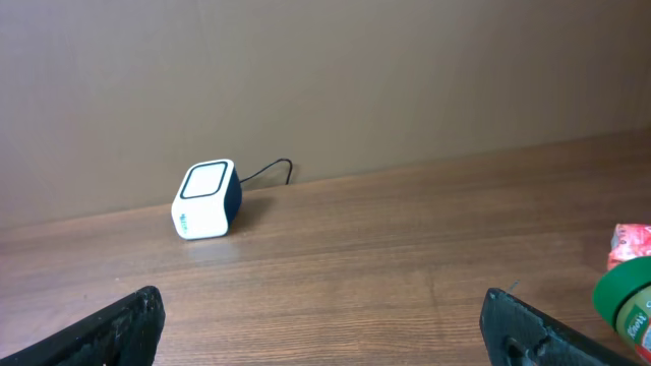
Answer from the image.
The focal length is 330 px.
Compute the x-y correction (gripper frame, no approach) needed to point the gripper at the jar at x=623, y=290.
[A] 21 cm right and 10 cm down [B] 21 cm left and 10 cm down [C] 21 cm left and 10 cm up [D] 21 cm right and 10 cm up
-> A
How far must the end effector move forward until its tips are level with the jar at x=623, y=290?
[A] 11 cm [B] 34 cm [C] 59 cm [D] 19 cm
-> A
